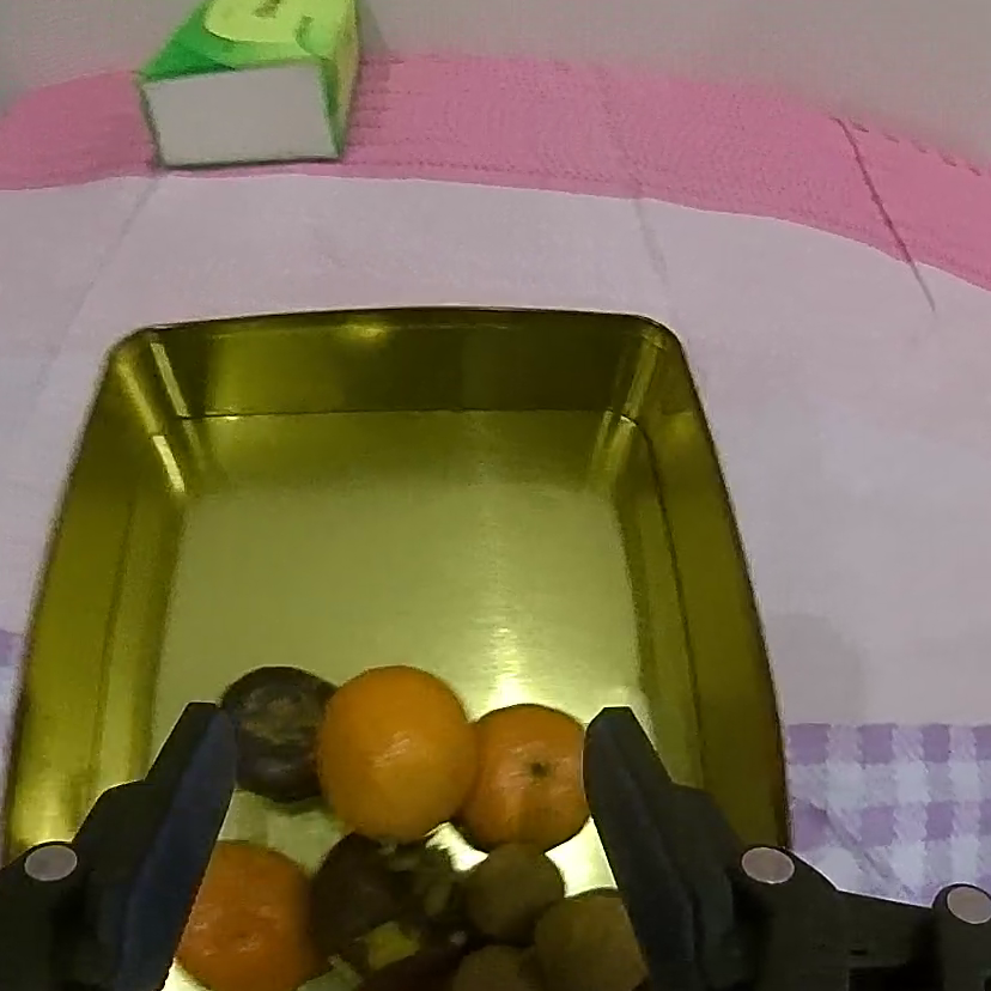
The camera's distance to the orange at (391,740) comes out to 0.151 m.
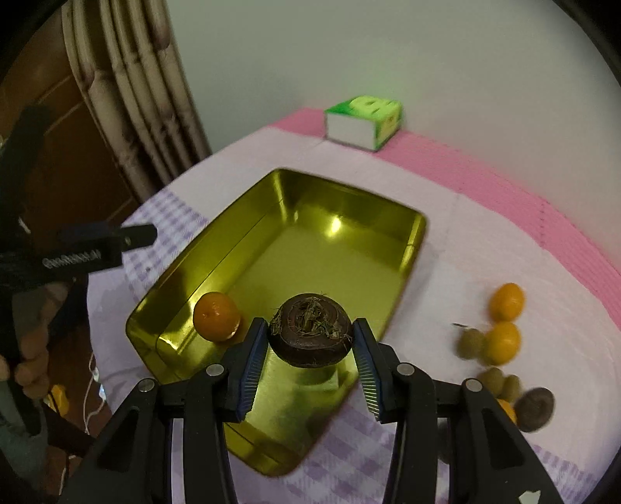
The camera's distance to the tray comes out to 0.255 m.
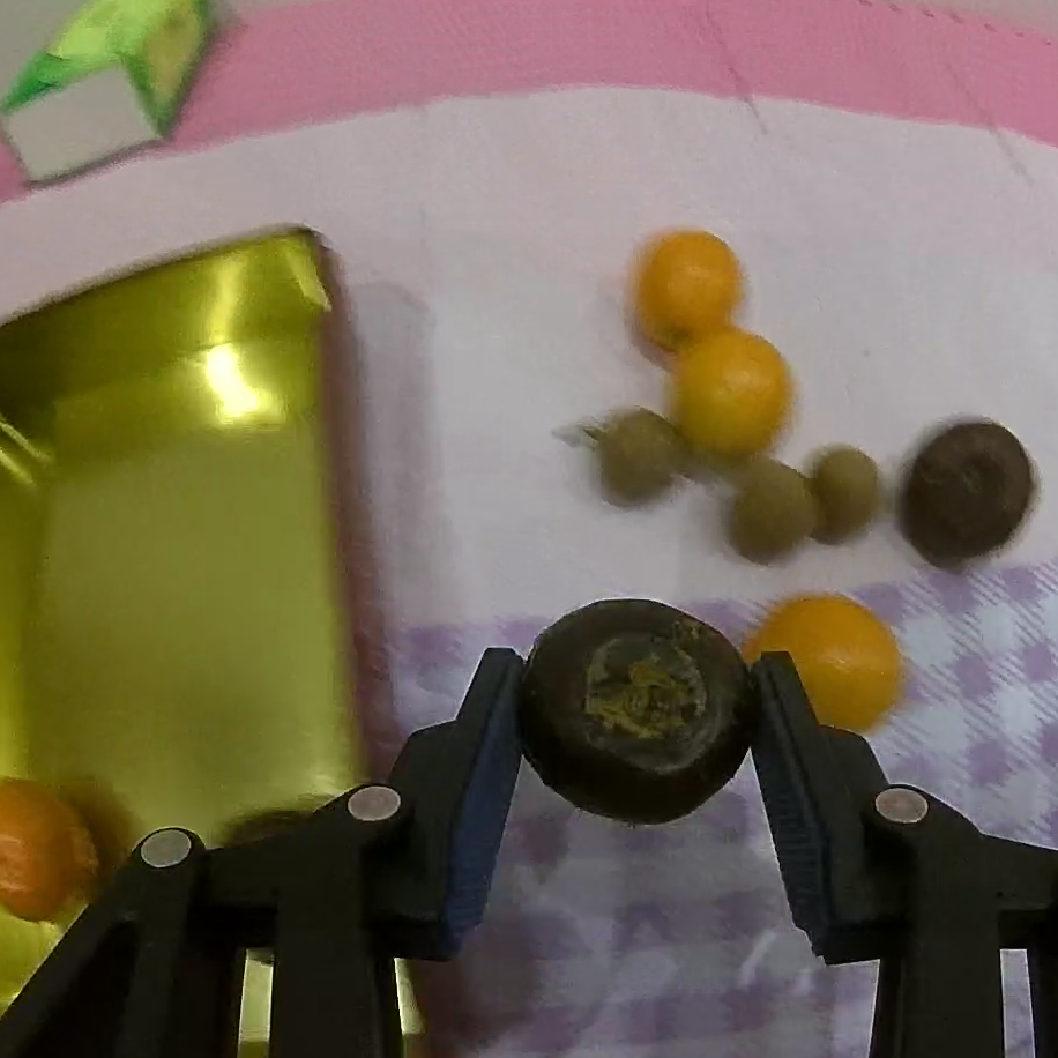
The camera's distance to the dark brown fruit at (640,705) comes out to 0.104 m.
